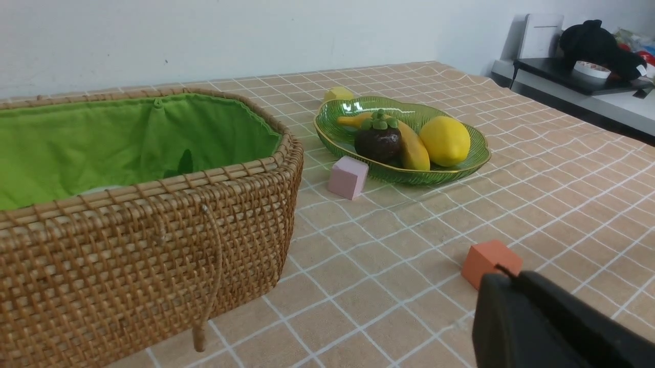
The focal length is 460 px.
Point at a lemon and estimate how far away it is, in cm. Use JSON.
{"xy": [444, 136], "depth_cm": 62.6}
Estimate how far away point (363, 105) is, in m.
0.763
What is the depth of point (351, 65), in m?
1.076
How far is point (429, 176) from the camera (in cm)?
57.1
